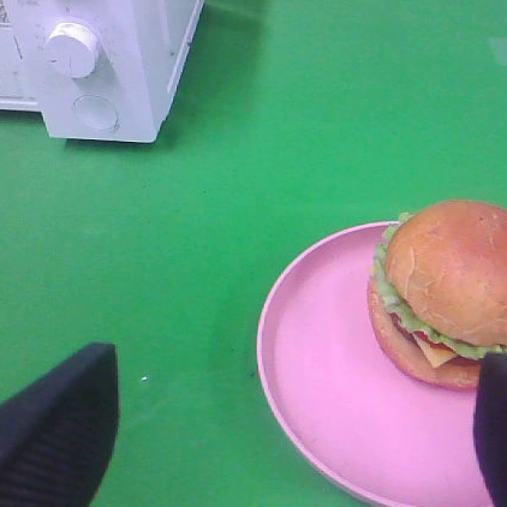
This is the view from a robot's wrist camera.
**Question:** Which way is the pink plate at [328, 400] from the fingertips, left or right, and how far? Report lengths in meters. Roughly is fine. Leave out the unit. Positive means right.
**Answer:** 0.02

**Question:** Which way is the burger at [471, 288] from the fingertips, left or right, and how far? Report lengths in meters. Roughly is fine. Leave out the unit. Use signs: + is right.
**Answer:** 0.09

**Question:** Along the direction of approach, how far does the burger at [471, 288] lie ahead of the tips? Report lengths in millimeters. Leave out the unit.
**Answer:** 192

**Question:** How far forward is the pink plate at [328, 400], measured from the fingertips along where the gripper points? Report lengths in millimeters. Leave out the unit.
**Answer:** 209

